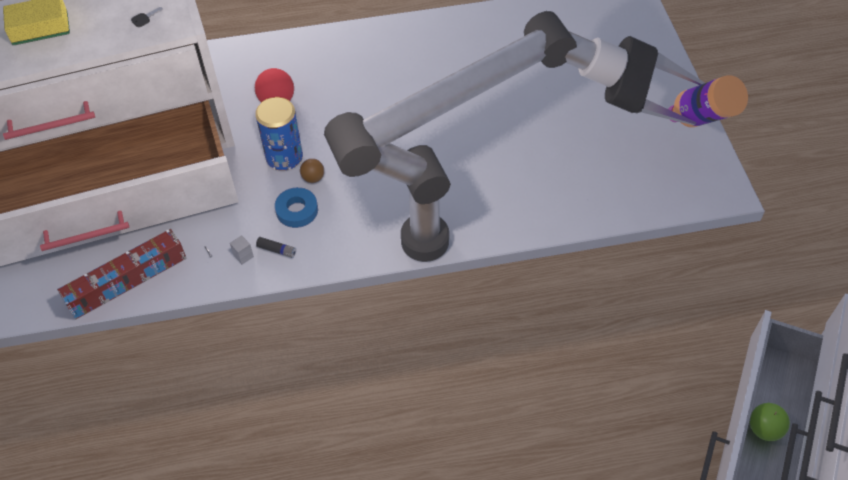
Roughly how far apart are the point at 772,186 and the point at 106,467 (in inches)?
67.10

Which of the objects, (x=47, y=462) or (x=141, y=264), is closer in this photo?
(x=141, y=264)

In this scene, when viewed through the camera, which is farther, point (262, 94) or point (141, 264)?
point (262, 94)

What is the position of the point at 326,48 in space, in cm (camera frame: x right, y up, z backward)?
(-18.8, 36.9, -184.1)

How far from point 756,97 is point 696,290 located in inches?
26.10

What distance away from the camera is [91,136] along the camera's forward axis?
64.44 inches

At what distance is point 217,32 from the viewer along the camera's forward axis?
9.018 ft

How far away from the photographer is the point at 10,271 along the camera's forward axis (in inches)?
61.25

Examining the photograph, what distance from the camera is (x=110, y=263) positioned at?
4.940ft

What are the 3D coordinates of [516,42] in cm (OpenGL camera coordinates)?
(14.0, 30.0, -145.0)

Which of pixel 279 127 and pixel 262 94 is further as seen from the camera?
pixel 262 94

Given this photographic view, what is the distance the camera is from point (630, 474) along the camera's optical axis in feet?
6.480

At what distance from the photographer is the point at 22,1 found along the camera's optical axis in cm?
153.3

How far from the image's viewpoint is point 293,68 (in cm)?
181.2

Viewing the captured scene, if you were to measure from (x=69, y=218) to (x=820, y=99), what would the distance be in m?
1.970

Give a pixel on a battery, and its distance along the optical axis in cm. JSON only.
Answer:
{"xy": [276, 247], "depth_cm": 155.5}

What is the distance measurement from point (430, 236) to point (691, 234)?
102.0 centimetres

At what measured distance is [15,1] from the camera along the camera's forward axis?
5.031 ft
